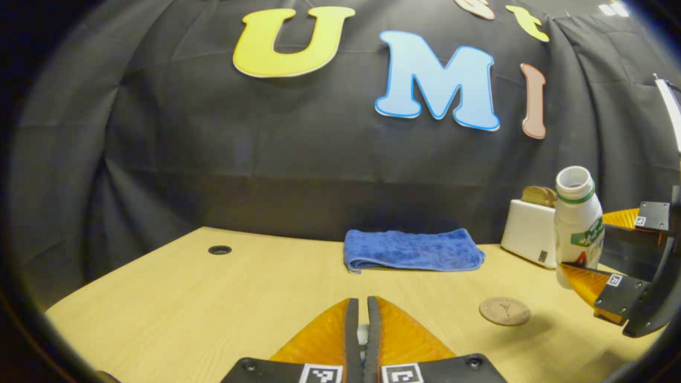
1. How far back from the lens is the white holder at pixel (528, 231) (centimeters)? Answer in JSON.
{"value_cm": 46.1}
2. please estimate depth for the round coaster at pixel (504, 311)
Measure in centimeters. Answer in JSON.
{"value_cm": 25.8}
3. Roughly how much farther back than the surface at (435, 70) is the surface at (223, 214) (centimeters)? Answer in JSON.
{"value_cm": 8.7}
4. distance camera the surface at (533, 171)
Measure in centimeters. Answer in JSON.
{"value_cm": 59.2}
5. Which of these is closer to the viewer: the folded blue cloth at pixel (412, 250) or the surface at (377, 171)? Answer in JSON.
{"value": "folded blue cloth at pixel (412, 250)"}
